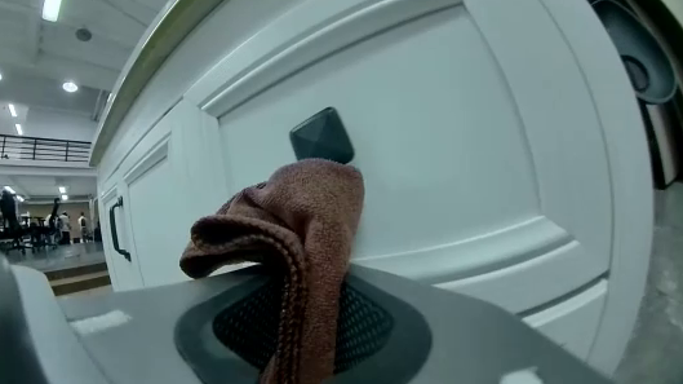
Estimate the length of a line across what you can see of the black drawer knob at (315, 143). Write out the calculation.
Actual size: about 2.9 cm
Edge pixels: (295, 152), (346, 131)
Size in the image = sqrt((346 - 295)^2 + (152 - 131)^2) = 55 px
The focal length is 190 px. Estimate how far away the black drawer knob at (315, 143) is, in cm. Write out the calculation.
Distance from the camera = focal length * actual size / size in the image = 190 * 2.9 / 55 = 10.0 cm
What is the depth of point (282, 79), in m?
0.129
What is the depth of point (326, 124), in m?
0.095
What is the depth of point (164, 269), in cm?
20.8
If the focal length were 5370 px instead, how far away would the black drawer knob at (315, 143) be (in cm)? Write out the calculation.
Distance from the camera = focal length * actual size / size in the image = 5370 * 2.9 / 55 = 283.1 cm
